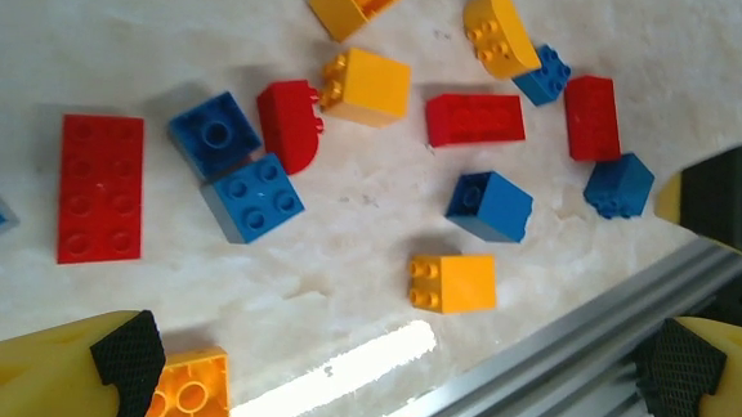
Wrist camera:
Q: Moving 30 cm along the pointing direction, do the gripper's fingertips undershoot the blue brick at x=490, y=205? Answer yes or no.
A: no
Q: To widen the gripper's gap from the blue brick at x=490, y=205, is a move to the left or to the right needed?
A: left
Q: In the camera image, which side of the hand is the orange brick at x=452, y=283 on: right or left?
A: right
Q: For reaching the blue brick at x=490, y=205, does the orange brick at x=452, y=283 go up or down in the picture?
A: up
